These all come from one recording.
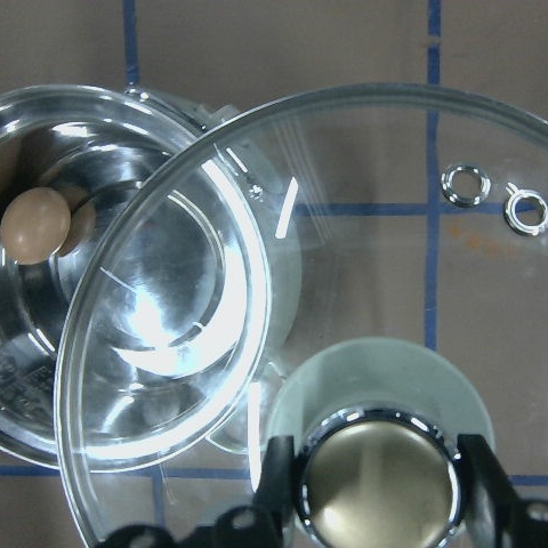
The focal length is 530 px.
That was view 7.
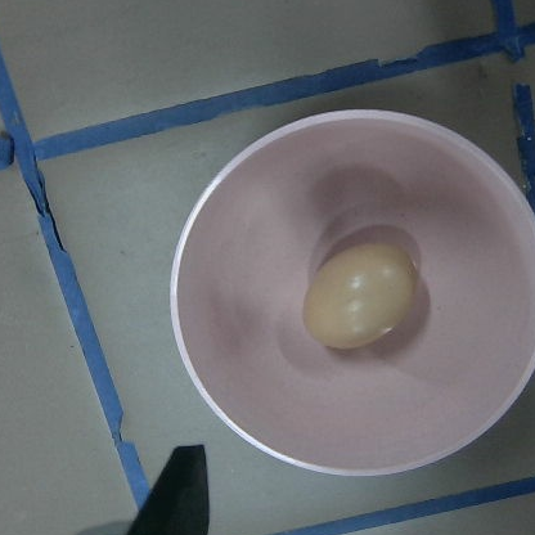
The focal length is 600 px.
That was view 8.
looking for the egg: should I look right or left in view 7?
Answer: left
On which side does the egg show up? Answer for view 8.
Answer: right
